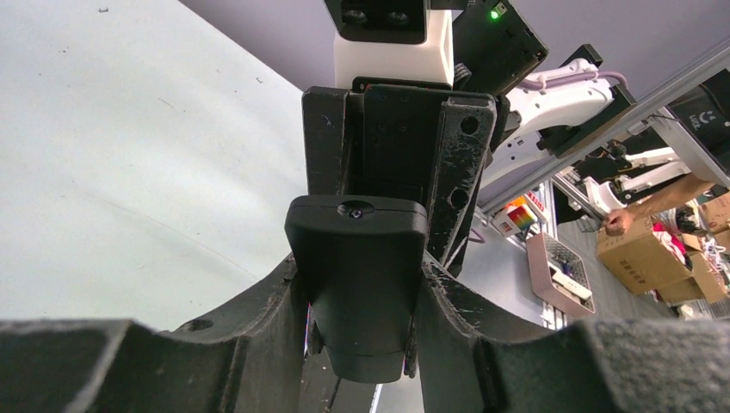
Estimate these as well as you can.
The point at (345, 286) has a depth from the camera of 11.7 cm.
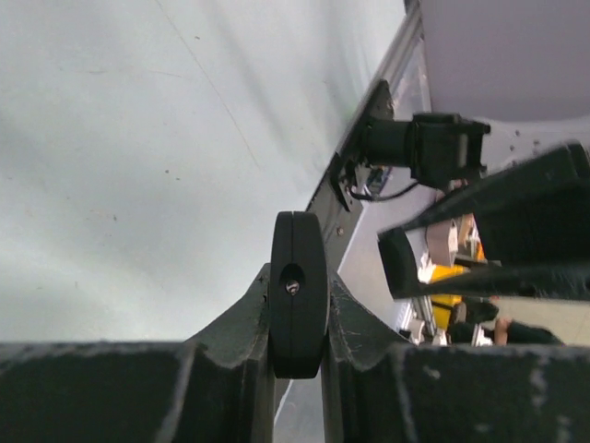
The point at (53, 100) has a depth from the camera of 21.0 cm.
